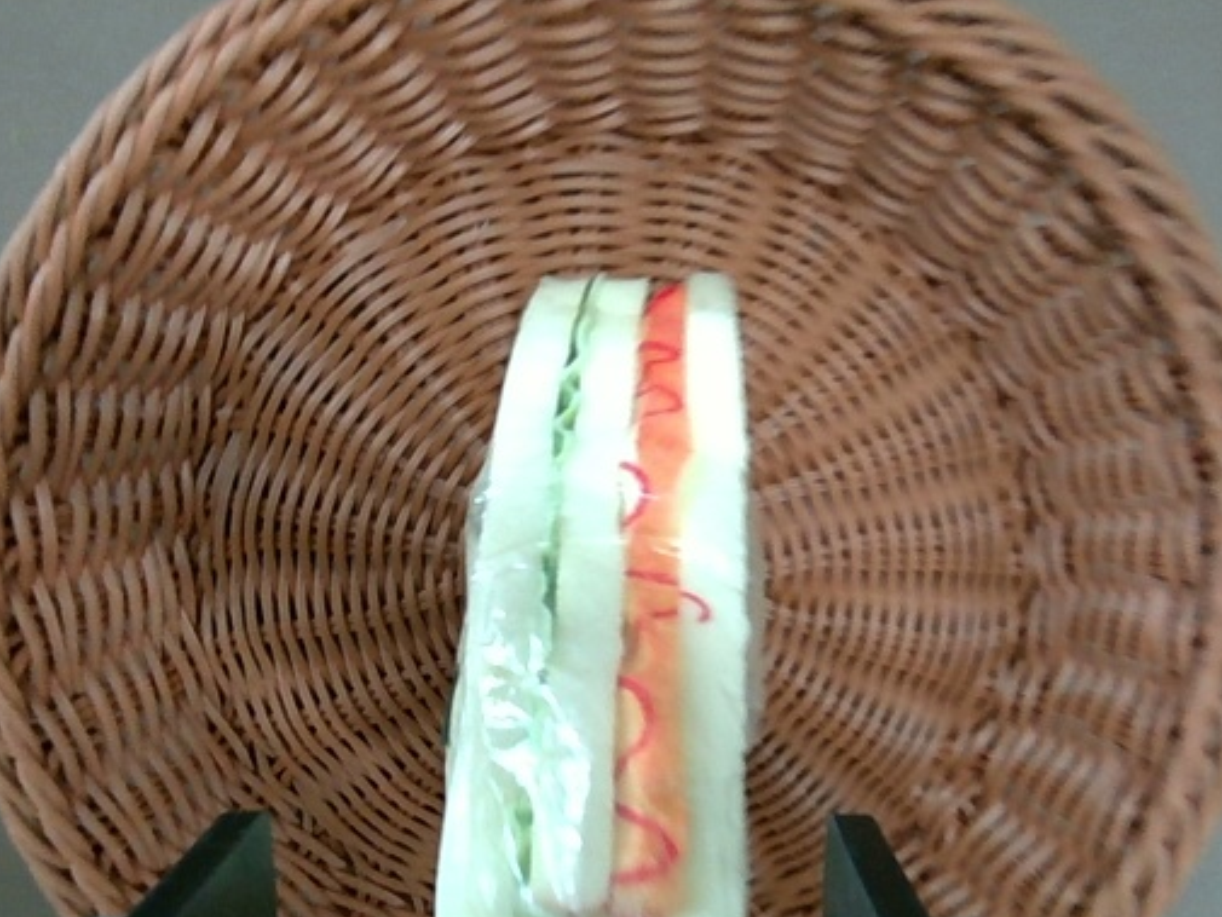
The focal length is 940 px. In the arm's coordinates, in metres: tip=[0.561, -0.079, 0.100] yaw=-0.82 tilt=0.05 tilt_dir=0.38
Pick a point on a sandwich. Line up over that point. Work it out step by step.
Sandwich: at (615, 661)
Going straight down, the gripper lands at: (556, 828)
Gap right in the image ≈ 0.010 m
Gap up in the image ≈ 0.030 m
Image right, in the arm's axes = (cos(yaw), sin(yaw)) = (cos(-0.82), sin(-0.82)) = (0.682, -0.731)
Image up, in the arm's axes = (-sin(yaw), cos(yaw)) = (0.731, 0.682)
Move = gap right × image right + gap up × image up = 0.010 × (0.682, -0.731) + 0.030 × (0.731, 0.682) = (0.029, 0.013) m
Target = tip + move = (0.561, -0.079) + (0.029, 0.013) = (0.590, -0.066) m
Distance to move = √(0.029² + 0.013²) = 0.032 m
Lined up before the move (within 0.02 m)? 0.032 ≥ 0.02, so no
